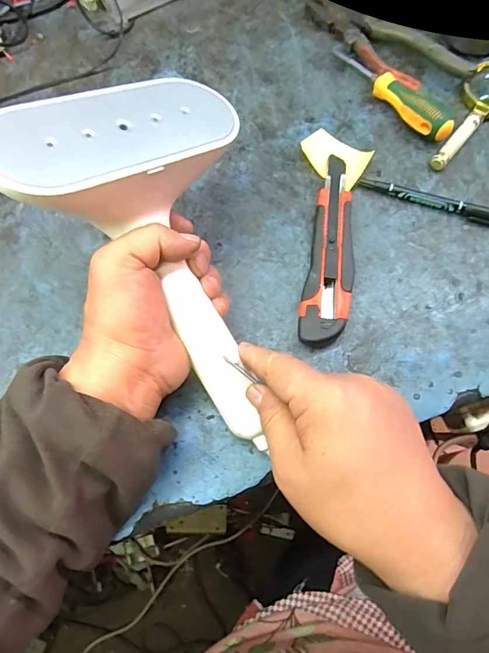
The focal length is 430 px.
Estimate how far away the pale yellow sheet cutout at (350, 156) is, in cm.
39.5
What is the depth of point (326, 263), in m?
0.355
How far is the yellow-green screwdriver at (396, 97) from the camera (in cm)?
41.2
